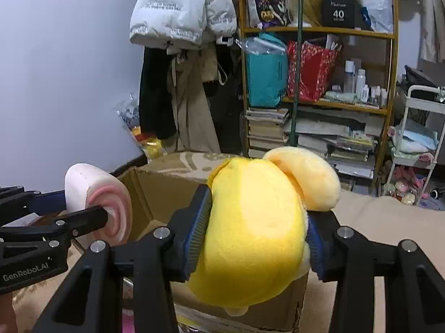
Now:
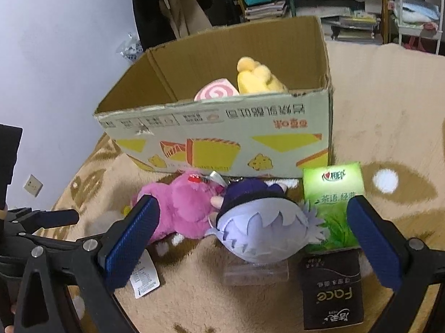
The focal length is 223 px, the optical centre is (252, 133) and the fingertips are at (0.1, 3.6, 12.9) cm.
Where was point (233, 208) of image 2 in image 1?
out of view
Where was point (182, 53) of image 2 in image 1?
[165, 188]
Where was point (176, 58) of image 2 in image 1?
[160, 189]
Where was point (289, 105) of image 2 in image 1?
[254, 330]
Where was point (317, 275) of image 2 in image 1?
out of view
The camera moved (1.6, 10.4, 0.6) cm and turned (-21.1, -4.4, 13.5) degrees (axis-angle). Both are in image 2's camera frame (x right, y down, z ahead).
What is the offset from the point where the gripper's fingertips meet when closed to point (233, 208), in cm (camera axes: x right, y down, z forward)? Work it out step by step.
Match in image 1: out of view, so can't triangulate
Depth ~ 15.4 cm
Right of the camera ~ -1.4 cm
Down from the camera ~ 5.4 cm
Offset = (right, down, depth) - fingertips = (-1.4, 5.4, 15.4) - (0.1, 3.6, 12.9) = (-1.5, 1.8, 2.5) cm
Is that point where the fingertips would close? no
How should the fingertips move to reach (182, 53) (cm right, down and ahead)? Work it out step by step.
Match in image 1: (165, 188)
Lens distortion: too large to triangulate
Depth ~ 29.2 cm
Right of the camera ~ -10.1 cm
Down from the camera ~ -11.4 cm
Offset = (right, down, depth) - fingertips = (-10.1, -11.4, 29.2) - (0.1, 3.6, 12.9) = (-10.2, -15.0, 16.3) cm
Is that point where the fingertips would close? no
